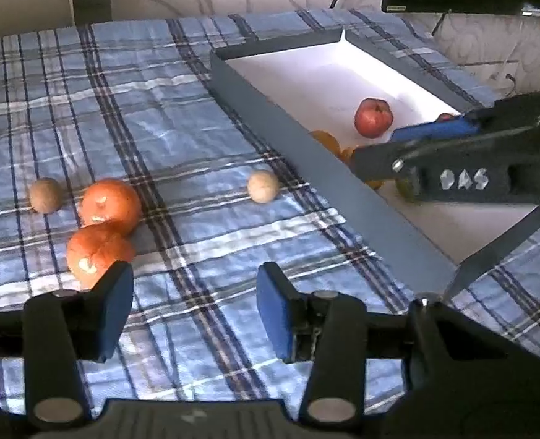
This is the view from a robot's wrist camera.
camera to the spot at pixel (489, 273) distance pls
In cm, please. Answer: 30.0 centimeters.
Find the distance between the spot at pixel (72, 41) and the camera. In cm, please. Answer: 44.4 centimeters.
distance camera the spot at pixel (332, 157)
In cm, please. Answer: 30.9 centimeters.
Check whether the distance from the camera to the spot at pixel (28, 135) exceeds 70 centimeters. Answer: No.
